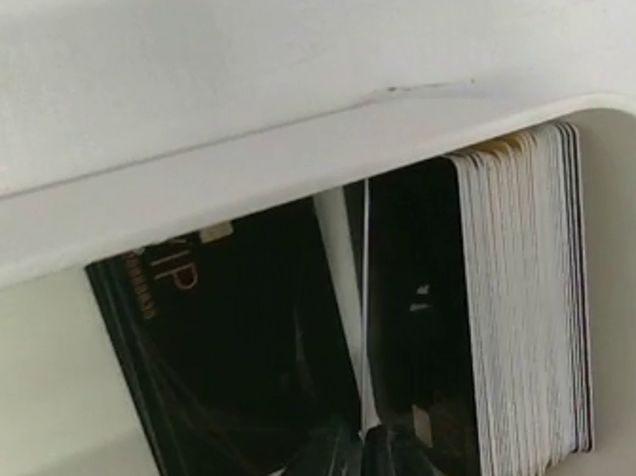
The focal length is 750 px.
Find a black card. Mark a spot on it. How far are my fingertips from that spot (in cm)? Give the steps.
Where the fingertips would meet: pixel (362, 429), depth ≈ 14.9 cm
Black card: pixel (221, 317), depth ≈ 18.4 cm
Forward = object depth − fingertip depth = 18.4 − 14.9 = 3.5 cm
Right of the fingertips ≈ -3.5 cm
Down from the fingertips ≈ -2.3 cm
Straight-line distance = √(forward² + right² + down²) = √(3.5² + (-3.5)² + (-2.3)²) = 5.5 cm
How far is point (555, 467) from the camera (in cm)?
18.5
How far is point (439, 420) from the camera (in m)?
0.184
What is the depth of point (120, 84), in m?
0.175
